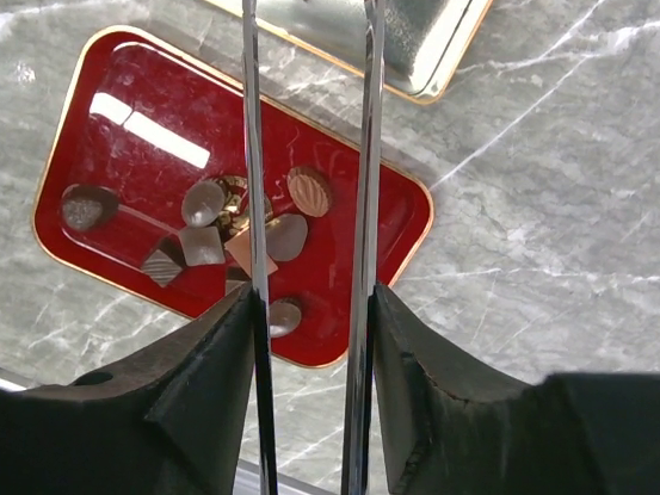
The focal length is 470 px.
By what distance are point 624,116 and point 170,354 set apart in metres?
0.329

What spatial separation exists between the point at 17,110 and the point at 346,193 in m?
0.224

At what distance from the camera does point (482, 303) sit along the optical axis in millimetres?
362

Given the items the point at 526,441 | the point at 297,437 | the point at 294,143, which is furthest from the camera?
the point at 297,437

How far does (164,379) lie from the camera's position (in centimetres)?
7.4

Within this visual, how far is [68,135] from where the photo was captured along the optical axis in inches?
11.62

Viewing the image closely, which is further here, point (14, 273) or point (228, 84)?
point (14, 273)

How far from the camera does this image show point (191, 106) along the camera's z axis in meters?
0.299

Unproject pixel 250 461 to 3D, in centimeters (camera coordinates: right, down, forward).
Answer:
(-7.2, 19.3, 42.7)

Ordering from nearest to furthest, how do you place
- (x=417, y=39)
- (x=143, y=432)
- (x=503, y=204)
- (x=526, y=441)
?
(x=526, y=441) < (x=143, y=432) < (x=417, y=39) < (x=503, y=204)

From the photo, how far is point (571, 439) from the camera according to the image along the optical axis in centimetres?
3.2

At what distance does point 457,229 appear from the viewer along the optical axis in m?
0.337

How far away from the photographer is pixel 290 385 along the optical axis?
15.48 inches

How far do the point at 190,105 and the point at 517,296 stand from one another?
0.273m

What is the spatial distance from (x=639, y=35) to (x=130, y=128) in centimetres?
32.7

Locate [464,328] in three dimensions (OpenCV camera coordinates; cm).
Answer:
(10.6, 6.4, 37.1)

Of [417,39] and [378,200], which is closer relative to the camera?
[417,39]

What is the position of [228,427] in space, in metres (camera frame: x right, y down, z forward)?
(-0.023, 0.041, 0.108)

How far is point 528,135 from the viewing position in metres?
0.310

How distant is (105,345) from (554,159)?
366 mm

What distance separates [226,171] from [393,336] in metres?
0.244

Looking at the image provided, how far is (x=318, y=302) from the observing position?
1.173ft

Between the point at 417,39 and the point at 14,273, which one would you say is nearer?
the point at 417,39
